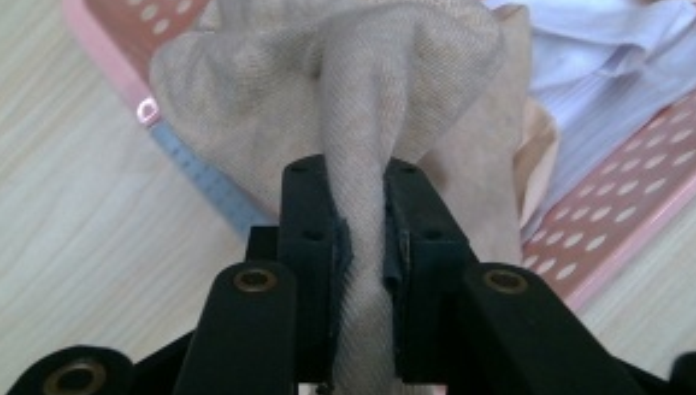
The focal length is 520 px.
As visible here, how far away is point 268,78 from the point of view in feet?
0.460

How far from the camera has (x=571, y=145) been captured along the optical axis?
262mm

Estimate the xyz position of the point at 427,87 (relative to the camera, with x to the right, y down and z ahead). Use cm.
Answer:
(1.9, -2.7, 13.1)

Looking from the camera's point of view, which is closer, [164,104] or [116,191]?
[164,104]

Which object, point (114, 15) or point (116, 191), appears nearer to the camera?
point (114, 15)

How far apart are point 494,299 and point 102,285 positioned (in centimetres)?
23.8

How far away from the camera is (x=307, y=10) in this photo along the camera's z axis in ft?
0.462

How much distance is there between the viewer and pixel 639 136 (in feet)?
0.823

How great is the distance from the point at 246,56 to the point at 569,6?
0.642 ft

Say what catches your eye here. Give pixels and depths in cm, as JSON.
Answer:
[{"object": "beige knit cloth", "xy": [360, 66], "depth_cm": 10.2}]

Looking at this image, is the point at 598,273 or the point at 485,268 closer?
the point at 485,268

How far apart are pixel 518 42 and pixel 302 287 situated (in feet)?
0.610

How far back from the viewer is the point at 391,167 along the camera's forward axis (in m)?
0.111

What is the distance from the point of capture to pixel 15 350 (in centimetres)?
25.5

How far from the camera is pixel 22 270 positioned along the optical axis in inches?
10.14

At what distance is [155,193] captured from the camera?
26.2 centimetres

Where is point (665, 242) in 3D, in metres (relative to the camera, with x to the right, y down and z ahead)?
(0.154, 0.021, 0.269)
